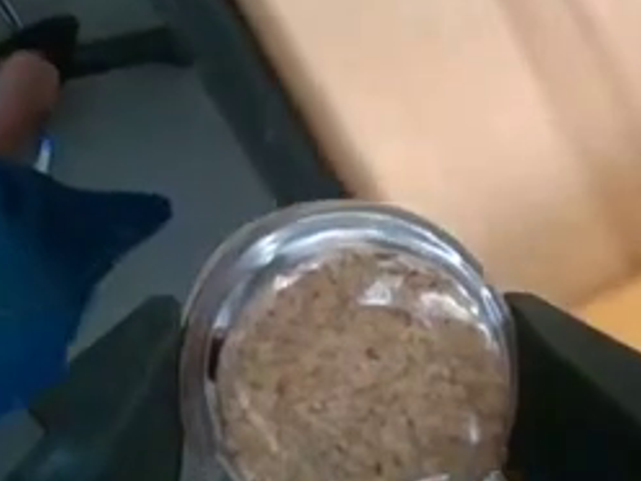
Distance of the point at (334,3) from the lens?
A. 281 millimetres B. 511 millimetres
A
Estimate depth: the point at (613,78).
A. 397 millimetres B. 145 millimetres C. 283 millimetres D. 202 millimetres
C
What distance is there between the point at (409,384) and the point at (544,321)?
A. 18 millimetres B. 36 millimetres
A
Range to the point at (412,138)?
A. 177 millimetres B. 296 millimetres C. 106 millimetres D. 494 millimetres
B
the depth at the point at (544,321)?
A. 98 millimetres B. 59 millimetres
A
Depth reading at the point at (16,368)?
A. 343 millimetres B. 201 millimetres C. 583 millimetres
C
